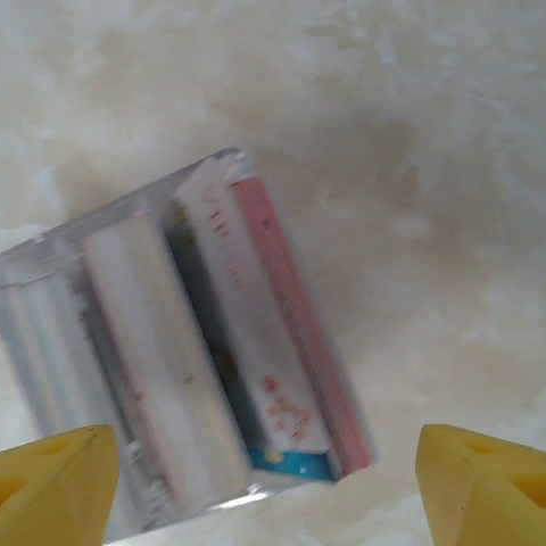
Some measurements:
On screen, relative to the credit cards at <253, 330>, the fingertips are lower.
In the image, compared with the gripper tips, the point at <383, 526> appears lower.
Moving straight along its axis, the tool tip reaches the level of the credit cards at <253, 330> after 0.041 m.
